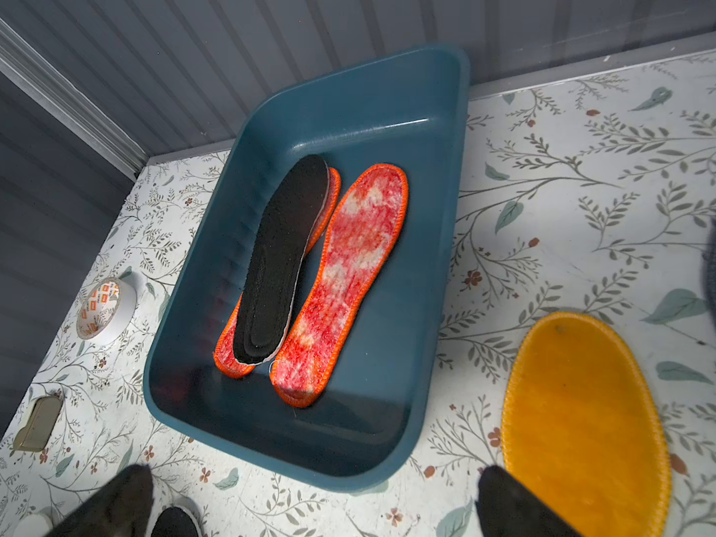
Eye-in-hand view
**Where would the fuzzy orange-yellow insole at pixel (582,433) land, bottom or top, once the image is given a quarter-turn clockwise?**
Bottom

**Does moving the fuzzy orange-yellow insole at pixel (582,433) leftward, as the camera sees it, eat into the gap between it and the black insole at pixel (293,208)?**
Yes

